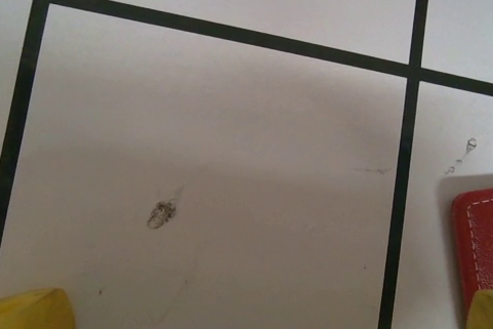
**Question:** Gripper frame: the red card holder @ (478, 210)'s up/down offset from the tool axis?
**Answer:** 0.010 meters up

**Question:** Along the direction of approach, how far does the red card holder @ (478, 210) lie ahead of the tips?
**Answer:** 0.027 meters

**Question:** If the gripper were to line up with the red card holder @ (478, 210), would it shift left or right?
**Answer:** right

